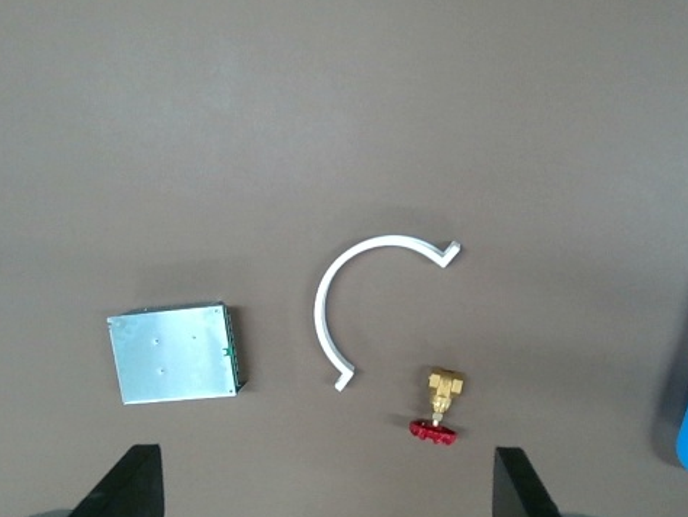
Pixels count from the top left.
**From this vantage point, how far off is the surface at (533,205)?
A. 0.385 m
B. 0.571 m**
B

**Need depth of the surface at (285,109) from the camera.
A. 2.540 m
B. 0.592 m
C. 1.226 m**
B

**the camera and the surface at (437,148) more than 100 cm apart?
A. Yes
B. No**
B

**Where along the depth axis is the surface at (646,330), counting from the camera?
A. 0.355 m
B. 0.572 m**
B

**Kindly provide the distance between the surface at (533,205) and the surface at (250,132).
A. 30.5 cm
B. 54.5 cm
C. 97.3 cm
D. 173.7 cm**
A

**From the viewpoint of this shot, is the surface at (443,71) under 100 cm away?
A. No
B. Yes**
B

